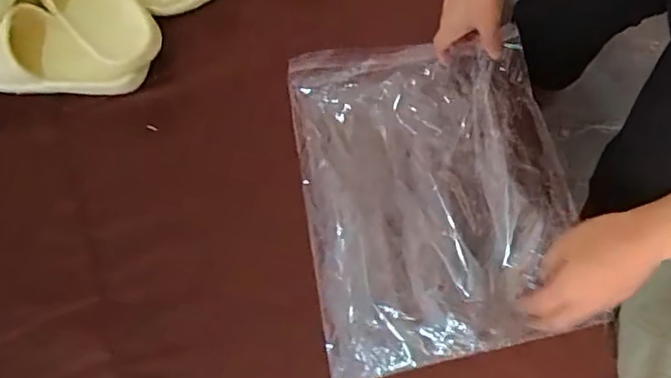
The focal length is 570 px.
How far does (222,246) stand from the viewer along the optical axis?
898 mm

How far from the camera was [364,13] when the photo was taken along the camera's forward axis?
3.289ft

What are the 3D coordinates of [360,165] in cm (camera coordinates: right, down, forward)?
(3.1, -2.7, 66.7)

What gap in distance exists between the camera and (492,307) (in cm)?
60.7

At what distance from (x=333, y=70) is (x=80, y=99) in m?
0.335

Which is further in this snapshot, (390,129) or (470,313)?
(390,129)

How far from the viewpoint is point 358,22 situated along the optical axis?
998mm

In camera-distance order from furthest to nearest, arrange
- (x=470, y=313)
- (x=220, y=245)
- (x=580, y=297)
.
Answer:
(x=220, y=245), (x=470, y=313), (x=580, y=297)

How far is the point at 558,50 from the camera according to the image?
2.235 feet

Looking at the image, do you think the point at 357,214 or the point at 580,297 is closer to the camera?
the point at 580,297

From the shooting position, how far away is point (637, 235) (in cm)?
40.9

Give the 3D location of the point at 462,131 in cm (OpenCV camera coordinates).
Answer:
(15.4, -6.9, 66.7)

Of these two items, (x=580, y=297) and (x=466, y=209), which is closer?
(x=580, y=297)

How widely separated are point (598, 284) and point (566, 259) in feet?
0.108

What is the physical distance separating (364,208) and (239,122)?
1.028 feet

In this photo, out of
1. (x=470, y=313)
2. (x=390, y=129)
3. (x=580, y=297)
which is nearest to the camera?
(x=580, y=297)

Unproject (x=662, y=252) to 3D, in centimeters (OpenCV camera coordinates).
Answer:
(25.4, 4.9, 40.7)

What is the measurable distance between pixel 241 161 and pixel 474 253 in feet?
1.376

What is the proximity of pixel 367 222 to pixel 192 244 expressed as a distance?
31.3cm

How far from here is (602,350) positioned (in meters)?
0.573

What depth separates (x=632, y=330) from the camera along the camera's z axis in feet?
1.786

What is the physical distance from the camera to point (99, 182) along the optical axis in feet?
2.489

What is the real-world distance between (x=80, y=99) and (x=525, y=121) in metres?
0.570
